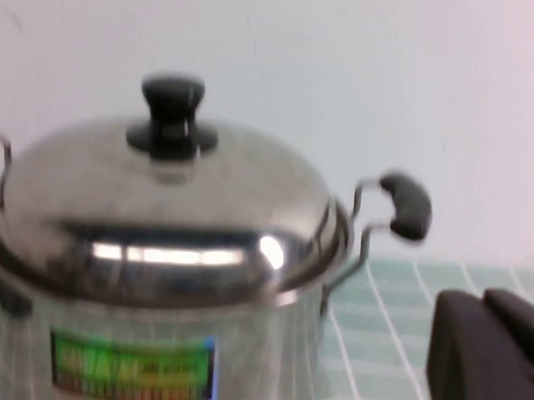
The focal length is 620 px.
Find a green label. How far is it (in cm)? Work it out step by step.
Location: (91, 368)
Endpoints: (53, 364), (214, 372)
Span in the image = √((214 - 53)² + (372 - 364)²) = 161 px
Actual span ≈ 8.1 cm
Distance from the camera = focal length × actual span / span in the image = 620 × 8.1 / 161 = 31.2 cm
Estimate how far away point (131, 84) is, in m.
0.558
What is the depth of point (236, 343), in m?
0.315
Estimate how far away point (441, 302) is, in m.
0.112
